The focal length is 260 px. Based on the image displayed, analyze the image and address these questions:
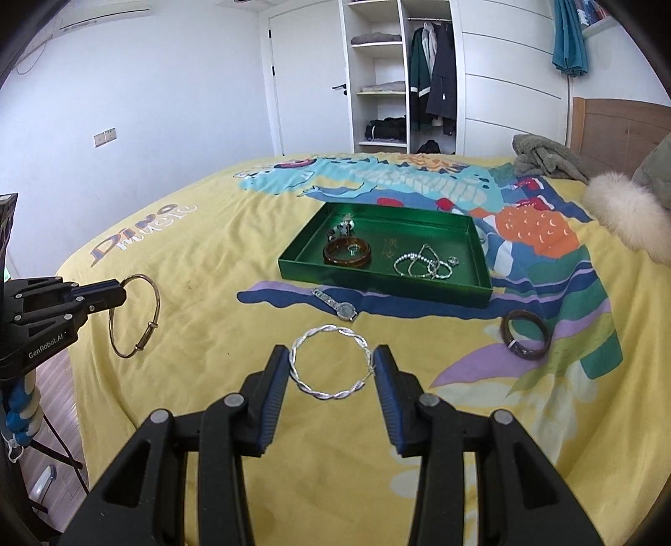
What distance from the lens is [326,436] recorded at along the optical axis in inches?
7.85

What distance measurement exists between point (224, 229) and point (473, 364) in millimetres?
549

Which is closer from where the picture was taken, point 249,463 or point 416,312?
point 249,463

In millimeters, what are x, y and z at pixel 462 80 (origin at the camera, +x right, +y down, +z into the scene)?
(765, -1180, 1008)

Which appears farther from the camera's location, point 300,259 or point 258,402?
point 300,259

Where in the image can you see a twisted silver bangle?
(323, 392)

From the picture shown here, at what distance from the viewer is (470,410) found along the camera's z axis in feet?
0.629

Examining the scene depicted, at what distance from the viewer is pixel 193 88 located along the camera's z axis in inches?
56.18

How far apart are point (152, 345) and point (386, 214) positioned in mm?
474

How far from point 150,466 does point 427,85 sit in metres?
1.875

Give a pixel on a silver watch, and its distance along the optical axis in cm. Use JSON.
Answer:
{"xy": [337, 304], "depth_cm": 32.9}

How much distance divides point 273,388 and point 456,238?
446mm

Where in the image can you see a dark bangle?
(526,334)

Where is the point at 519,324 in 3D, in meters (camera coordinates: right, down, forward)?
(0.238, 0.053, 0.260)

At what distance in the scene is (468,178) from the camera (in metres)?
0.733

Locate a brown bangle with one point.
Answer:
(347, 254)

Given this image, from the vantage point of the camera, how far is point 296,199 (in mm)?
637

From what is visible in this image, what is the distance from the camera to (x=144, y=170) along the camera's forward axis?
4.525 feet

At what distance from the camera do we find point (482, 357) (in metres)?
0.237

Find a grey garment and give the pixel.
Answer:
(545, 157)

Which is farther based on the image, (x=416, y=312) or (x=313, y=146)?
(x=313, y=146)

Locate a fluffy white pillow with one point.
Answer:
(625, 214)

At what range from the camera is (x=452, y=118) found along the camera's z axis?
1212 mm
